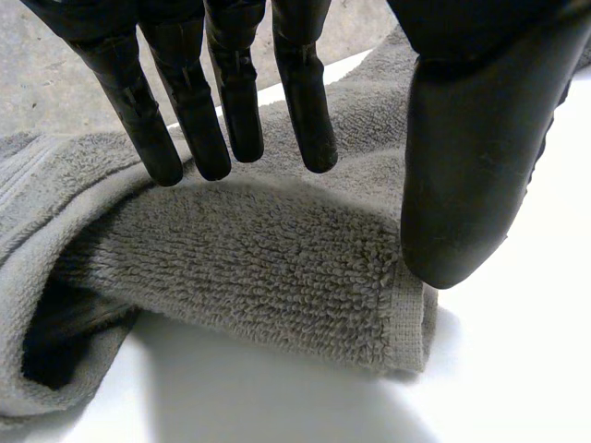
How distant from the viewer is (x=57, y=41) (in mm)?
551

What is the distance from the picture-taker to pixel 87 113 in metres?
0.597

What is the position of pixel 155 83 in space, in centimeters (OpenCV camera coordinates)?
(-24.6, -24.7, 63.1)

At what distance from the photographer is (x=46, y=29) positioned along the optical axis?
1.771ft

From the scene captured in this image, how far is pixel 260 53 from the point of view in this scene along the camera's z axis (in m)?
0.711

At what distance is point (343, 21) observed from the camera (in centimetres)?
77.7

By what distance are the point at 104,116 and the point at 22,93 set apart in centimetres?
11.3

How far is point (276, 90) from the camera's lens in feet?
2.266

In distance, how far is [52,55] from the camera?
55.2cm

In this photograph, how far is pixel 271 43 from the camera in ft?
2.340

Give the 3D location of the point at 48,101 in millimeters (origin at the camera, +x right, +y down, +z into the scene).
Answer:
(-391, -195, 566)

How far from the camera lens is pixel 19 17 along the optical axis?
1.711ft

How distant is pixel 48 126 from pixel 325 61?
543 millimetres

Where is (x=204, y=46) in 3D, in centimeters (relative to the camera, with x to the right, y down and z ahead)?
(-16.9, -32.7, 66.1)
